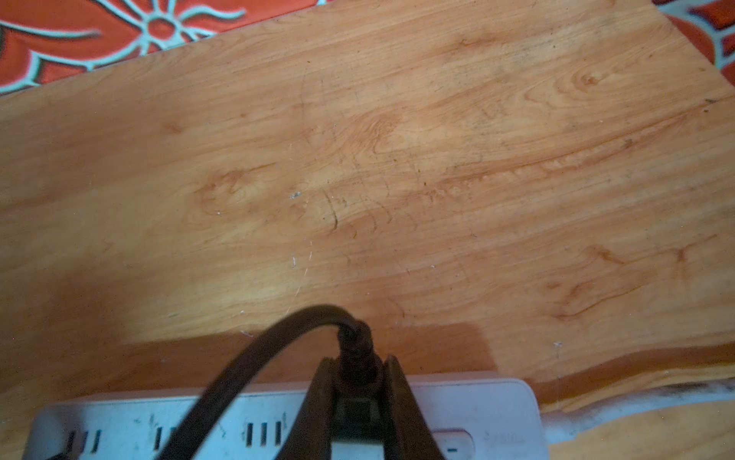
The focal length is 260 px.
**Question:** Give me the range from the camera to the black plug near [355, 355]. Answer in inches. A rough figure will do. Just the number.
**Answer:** 3

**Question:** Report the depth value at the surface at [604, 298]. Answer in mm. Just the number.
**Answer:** 142

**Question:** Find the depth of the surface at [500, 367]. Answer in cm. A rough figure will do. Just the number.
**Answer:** 14

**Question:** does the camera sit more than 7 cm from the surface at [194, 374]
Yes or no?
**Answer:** Yes

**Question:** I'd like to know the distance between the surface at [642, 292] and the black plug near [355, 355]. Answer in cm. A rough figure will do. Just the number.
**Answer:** 17

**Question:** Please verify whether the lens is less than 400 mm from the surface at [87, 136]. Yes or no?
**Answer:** Yes

